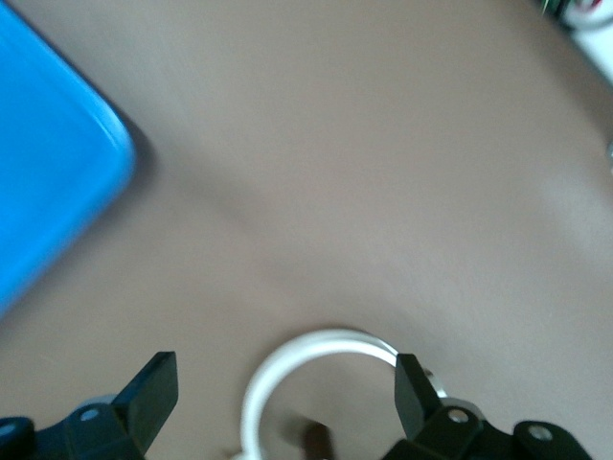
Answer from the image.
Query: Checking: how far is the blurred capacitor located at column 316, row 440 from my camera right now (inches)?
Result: 13.0
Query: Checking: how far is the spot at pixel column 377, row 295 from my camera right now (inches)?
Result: 12.7
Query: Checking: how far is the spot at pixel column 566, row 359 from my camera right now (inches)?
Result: 13.6
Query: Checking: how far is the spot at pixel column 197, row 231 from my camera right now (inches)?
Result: 11.9
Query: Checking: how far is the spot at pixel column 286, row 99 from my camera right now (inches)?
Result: 11.6
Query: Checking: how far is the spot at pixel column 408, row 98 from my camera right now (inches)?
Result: 11.9
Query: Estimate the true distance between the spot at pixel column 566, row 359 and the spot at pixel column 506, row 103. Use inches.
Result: 9.6
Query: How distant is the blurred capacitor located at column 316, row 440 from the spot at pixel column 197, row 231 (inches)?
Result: 8.4
